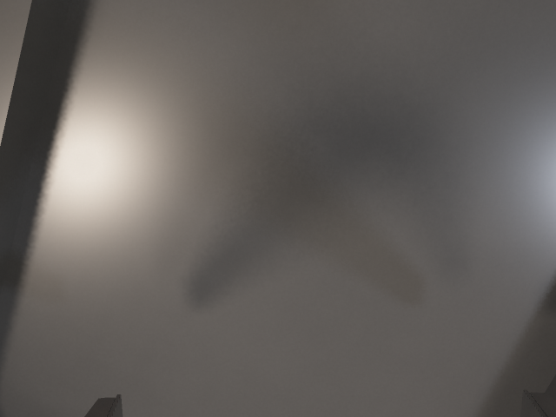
Question: Next: point (528,354) or point (541,95), which is closer to the camera? Reply in plain English.
Answer: Point (541,95) is nearer the lens.

Question: Judge whether point (408,352) lies more than 8 cm away from the camera.
Answer: yes

Question: need distance the tray at (294,211) to point (528,354)
Reply in plain English.
Answer: I'd say 7.4 cm.

Question: If I'm looking through this camera, how far away is point (148,216)? Reply in plain English.
Answer: Looks like 16.0 cm.

